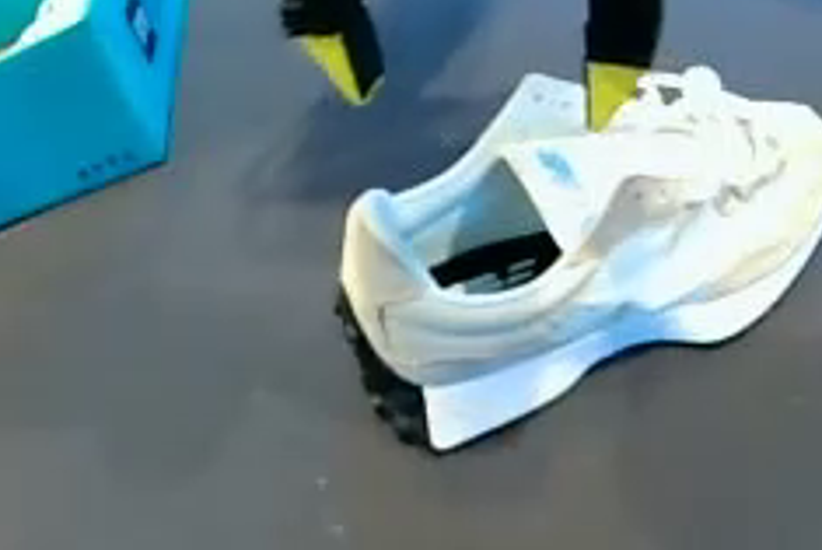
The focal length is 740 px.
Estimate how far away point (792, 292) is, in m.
0.370
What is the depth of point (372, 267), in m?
0.296
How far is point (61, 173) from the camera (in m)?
0.504
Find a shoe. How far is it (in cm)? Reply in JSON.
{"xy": [575, 285], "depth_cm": 29.5}
